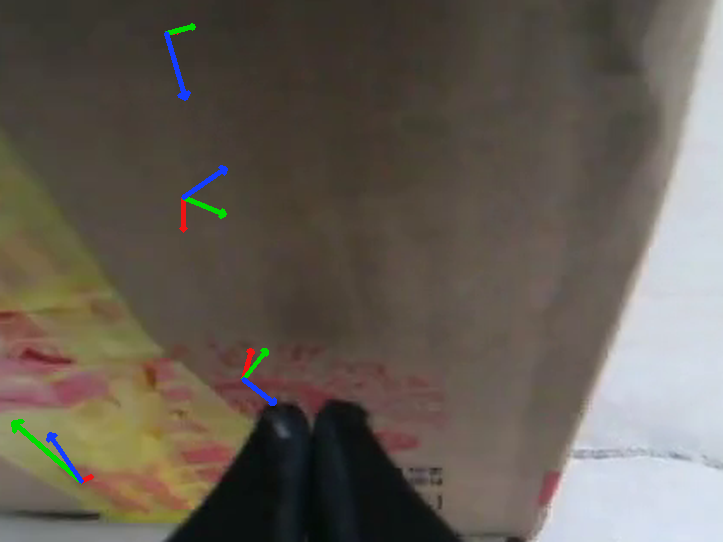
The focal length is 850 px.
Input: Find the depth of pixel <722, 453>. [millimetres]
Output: Estimated at 250 mm.
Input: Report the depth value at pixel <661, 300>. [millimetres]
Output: Approximately 275 mm.
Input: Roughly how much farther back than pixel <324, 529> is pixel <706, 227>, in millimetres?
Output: Pixel <706, 227> is 198 mm farther back.
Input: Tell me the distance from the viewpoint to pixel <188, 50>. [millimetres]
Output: Close to 69 mm.
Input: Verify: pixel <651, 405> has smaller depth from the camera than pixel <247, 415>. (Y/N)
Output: N
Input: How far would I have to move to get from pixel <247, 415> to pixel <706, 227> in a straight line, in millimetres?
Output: About 197 mm, straight-line.
